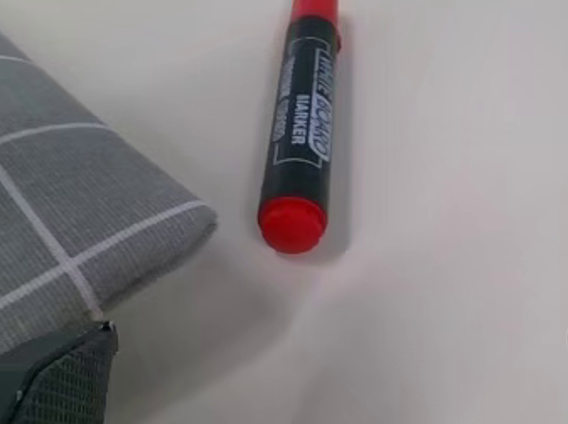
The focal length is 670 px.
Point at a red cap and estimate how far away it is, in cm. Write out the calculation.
Location: (289, 221)
Edge pixels: (258, 225), (326, 225)
Apparent span = 326 - 258 = 68 px
Actual span: about 1.7 cm
Distance from the camera = focal length * actual span / apparent span = 670 * 1.7 / 68 = 16.8 cm
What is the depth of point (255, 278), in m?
0.18
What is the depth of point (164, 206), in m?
0.15
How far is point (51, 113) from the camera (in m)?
0.16
